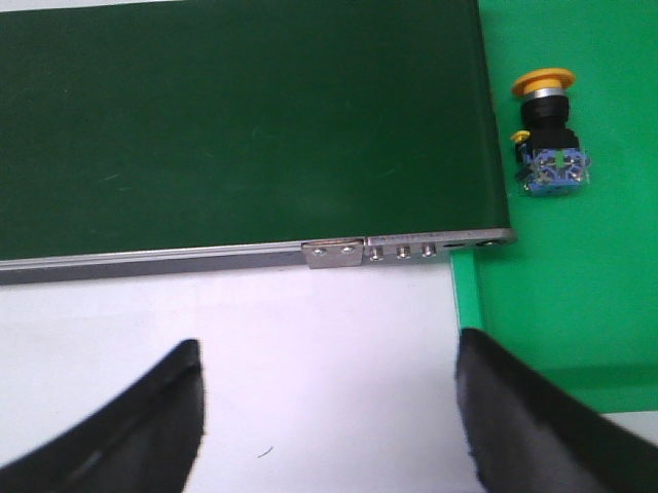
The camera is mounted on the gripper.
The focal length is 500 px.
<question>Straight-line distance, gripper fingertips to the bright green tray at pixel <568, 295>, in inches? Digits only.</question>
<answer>10.0</answer>
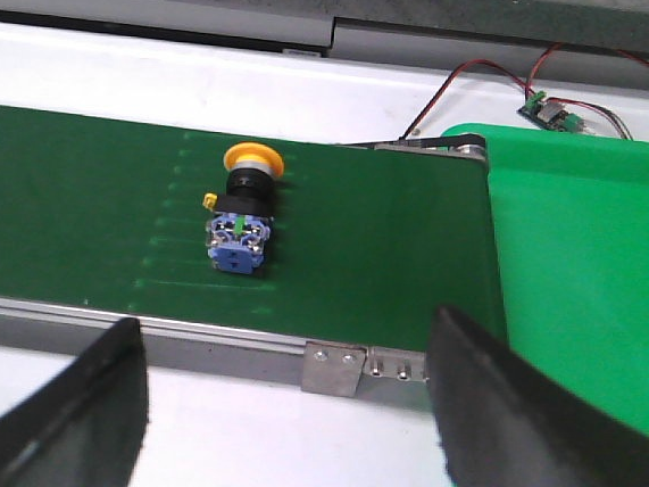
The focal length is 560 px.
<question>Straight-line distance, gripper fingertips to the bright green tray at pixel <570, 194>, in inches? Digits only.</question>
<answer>16.4</answer>
